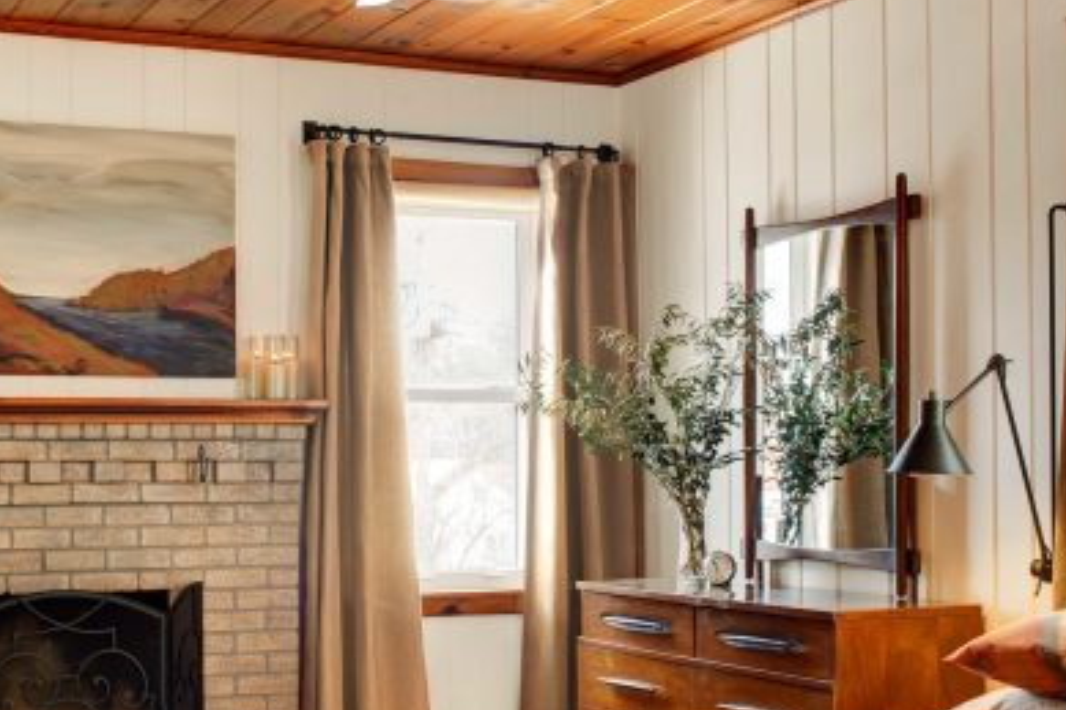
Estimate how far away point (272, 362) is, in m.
5.75
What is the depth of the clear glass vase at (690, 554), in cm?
519.5
